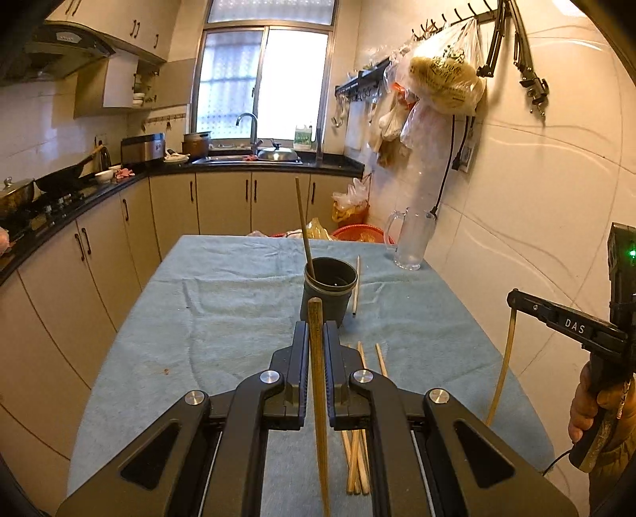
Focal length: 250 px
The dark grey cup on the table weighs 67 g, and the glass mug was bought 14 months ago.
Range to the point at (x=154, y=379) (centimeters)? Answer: Approximately 25.7cm.
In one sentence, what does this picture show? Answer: A black gripper holds a wooden stick over a blue-covered kitchen table with a dark cup and more sticks on it, while a hand at the right holds another gripper.
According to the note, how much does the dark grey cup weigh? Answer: 67 g
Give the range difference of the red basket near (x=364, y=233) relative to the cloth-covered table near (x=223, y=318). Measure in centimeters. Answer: About 71.1cm.
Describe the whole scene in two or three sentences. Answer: A table covered with a light blue cloth stands in a kitchen with beige cabinets, dark countertops and a window above the sink. On the cloth are a dark grey cup, a clear glass mug and several thin wooden sticks, and the black gripper in the foreground holds another stick upright. At the right, a hand holds a second black gripper device, and plastic bags hang from hooks on the tiled wall.
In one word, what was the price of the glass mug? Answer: Unknown
